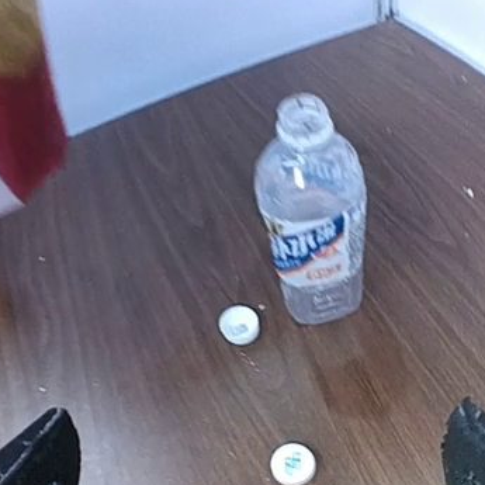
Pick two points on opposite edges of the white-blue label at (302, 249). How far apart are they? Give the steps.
Real span ≈ 4.9 cm
Edges: (271, 251), (347, 248)
Span in pixels = √((347 − 271)² + (251 − 248)²) = 76 px
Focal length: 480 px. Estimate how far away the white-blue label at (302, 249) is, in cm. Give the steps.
Depth = focal length × real span / span in pixels = 480 × 4.9 / 76 = 30.9 cm
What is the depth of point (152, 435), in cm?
32.6
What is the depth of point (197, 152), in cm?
55.5
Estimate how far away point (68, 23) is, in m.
0.575
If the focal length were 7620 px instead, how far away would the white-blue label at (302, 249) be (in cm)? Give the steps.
Depth = focal length × real span / span in pixels = 7620 × 4.9 / 76 = 491.3 cm
